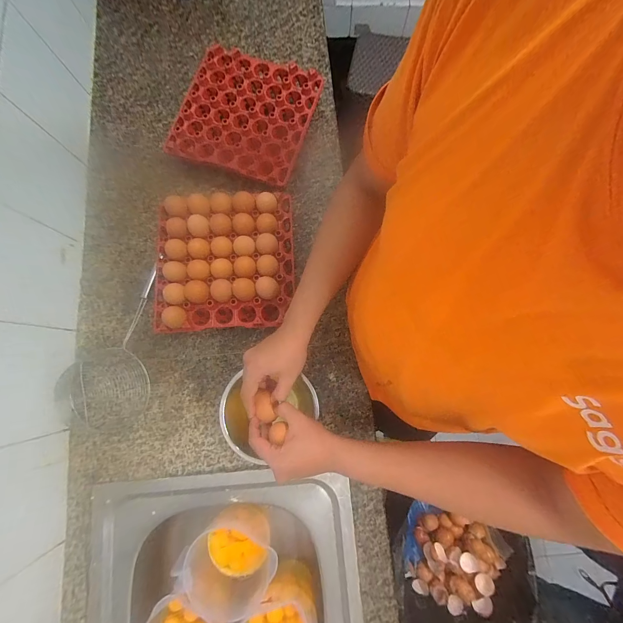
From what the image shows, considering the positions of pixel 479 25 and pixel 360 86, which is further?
pixel 360 86

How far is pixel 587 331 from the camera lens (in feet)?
0.538

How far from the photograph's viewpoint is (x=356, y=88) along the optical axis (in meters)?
1.009

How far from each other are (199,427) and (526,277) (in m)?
0.594

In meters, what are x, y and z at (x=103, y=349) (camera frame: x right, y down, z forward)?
(-0.433, 0.079, 0.595)

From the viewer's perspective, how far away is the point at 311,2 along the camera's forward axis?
78.1 cm

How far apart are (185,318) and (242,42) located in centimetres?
74.6

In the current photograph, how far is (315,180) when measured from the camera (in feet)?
2.190

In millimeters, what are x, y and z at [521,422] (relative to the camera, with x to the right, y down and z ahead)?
(167, 88, 227)

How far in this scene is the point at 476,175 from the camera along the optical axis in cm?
18.7

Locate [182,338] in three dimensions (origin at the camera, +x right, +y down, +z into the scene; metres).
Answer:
(-0.276, 0.057, 0.612)

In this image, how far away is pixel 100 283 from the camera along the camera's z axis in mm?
636

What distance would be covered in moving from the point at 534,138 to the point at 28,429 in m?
0.787

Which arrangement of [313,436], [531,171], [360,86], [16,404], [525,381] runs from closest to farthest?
[531,171]
[525,381]
[313,436]
[16,404]
[360,86]

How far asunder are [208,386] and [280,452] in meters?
0.260

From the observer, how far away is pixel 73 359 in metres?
0.588

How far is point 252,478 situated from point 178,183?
669 mm

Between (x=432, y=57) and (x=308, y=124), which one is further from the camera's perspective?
(x=308, y=124)

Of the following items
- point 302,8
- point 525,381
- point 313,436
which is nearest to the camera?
point 525,381

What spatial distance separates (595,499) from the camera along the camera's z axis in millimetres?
243

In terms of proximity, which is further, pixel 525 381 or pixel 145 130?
pixel 145 130

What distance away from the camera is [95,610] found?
0.533m

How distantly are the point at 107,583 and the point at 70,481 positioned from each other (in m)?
0.202
